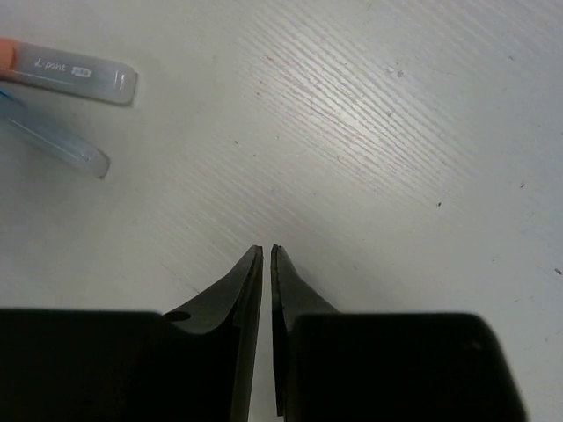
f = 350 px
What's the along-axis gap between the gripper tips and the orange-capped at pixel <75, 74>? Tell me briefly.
It's 114 mm.

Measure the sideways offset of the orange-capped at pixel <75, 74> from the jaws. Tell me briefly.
Around 119 mm to the left.

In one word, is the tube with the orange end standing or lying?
Lying

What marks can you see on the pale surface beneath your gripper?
It has small dark specks and faint diagonal lines.

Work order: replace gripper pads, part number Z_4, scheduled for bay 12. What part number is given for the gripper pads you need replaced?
Part number Z_4

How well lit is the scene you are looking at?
The lighting is rather dim and greyish.

